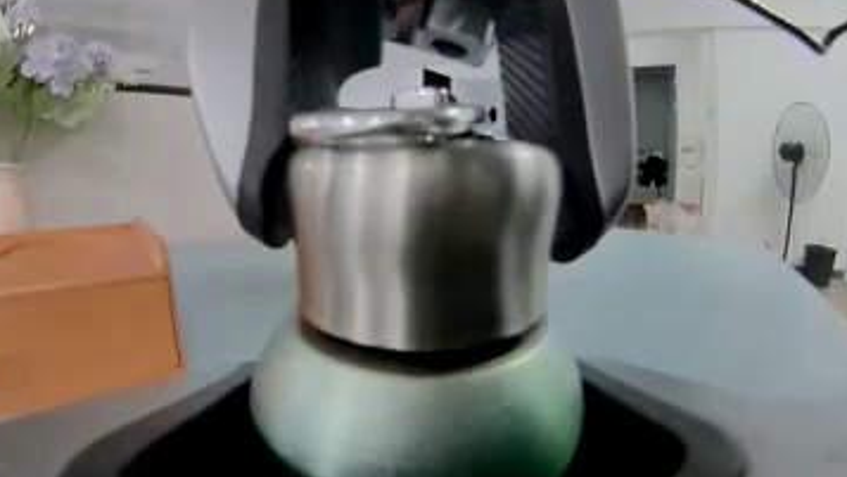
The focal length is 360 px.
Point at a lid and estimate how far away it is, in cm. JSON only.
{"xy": [421, 236], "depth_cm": 6.0}
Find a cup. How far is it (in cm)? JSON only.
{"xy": [416, 421], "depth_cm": 5.8}
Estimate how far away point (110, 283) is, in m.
0.168
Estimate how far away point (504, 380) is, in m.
0.062
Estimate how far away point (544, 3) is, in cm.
7.7
